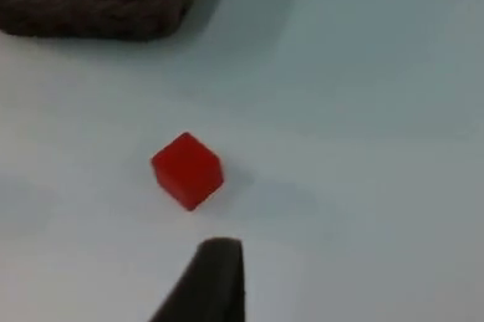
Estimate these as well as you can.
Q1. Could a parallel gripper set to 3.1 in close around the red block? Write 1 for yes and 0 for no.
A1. 1

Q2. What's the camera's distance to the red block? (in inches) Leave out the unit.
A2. 17

